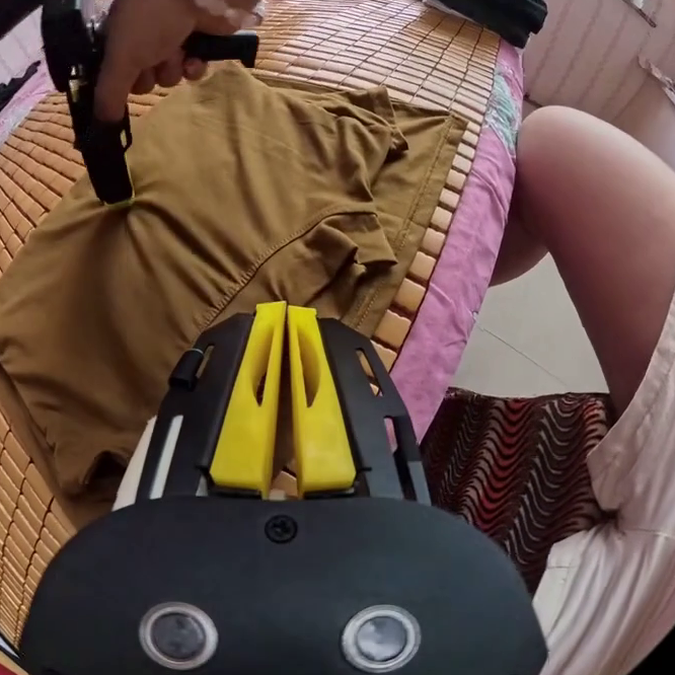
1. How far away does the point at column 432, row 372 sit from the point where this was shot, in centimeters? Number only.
23
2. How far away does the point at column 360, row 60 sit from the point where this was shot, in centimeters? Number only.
29
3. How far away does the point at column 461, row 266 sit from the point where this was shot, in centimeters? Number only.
24
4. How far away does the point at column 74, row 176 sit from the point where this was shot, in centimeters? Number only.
23
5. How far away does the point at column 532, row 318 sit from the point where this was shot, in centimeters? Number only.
88
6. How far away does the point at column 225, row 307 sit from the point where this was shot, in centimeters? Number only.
21
